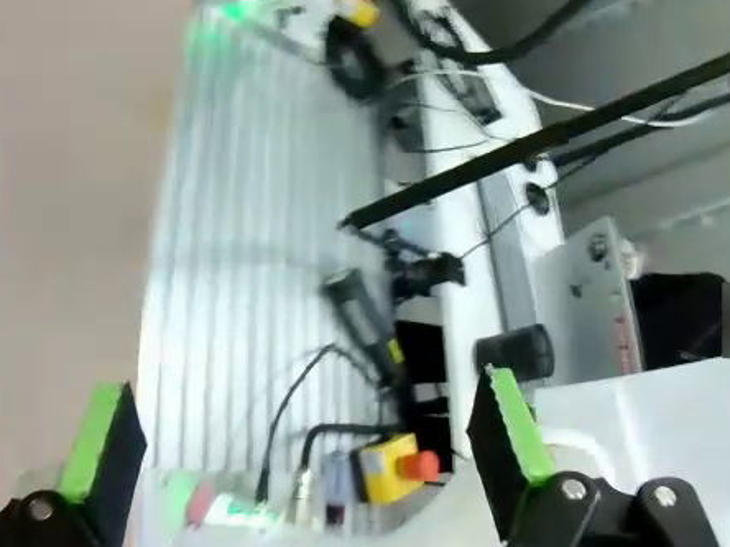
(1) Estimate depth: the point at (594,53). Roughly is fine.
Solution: Roughly 281 cm.
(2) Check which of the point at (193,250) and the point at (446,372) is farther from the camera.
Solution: The point at (446,372).
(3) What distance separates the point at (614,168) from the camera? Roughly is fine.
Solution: Roughly 261 cm.
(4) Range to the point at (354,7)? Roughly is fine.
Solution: Roughly 93 cm.
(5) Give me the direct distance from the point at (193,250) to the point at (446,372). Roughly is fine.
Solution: Roughly 40 cm.
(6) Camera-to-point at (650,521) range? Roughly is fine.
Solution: Roughly 9 cm.
